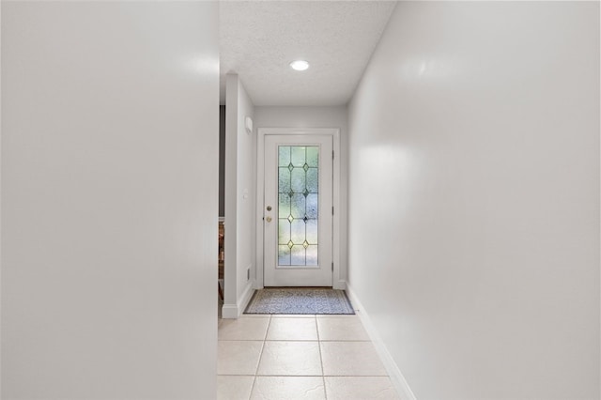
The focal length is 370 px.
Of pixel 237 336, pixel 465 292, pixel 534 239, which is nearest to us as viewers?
pixel 534 239

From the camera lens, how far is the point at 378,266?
2.83 m

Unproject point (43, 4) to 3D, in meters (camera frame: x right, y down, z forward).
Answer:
(-0.39, -0.30, 0.57)

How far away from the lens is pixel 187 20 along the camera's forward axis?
1.19 m

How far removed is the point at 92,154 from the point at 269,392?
1867mm

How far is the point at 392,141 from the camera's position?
2.44 metres

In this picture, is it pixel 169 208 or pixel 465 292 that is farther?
pixel 465 292

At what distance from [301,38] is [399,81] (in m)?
0.99

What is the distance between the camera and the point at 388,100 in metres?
2.56

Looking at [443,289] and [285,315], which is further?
[285,315]

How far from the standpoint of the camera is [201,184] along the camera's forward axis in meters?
1.37

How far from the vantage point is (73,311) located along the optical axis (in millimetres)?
641

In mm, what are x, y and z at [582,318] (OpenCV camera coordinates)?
(606, 255, 803)

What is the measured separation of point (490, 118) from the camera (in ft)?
3.84

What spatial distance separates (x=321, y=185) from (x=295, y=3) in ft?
8.69

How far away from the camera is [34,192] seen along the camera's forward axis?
0.55 meters

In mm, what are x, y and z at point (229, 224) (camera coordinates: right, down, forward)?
(-671, 236, 3541)

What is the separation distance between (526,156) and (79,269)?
107 centimetres

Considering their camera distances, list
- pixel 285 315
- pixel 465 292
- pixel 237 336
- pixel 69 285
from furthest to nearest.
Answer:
1. pixel 285 315
2. pixel 237 336
3. pixel 465 292
4. pixel 69 285

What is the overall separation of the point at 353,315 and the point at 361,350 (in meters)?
0.86

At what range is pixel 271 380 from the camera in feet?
7.43

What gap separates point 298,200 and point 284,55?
6.66ft

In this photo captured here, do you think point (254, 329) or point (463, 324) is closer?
point (463, 324)
